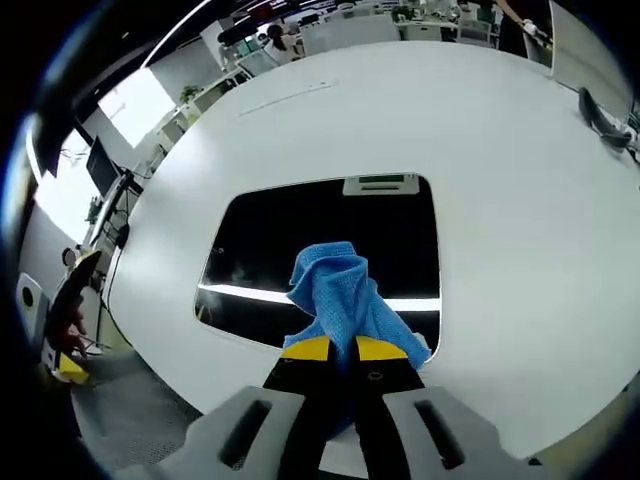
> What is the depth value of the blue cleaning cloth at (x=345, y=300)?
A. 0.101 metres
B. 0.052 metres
A.
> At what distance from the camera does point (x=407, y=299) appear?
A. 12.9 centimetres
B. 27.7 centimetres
A.
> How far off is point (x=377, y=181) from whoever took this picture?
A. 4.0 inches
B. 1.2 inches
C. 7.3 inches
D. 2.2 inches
C.
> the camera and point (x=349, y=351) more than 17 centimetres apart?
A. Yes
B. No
B.
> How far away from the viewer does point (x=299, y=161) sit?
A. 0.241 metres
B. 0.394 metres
A.
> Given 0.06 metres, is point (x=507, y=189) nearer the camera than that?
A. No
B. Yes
A.
